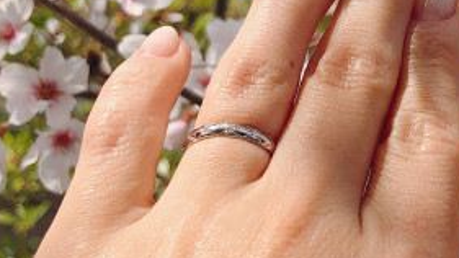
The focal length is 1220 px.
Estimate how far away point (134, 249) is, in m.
0.25
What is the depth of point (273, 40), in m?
0.27
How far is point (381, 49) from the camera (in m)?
0.27
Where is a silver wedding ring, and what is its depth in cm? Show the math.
Pixel: (232, 134)
Opposite edges: (191, 133), (275, 142)
Size in the image = sqrt((275 - 191)^2 + (142 - 133)^2) = 84 px
True size ≈ 1.8 cm
Depth = focal length * true size / size in the image = 1220 * 1.8 / 84 = 26.1 cm
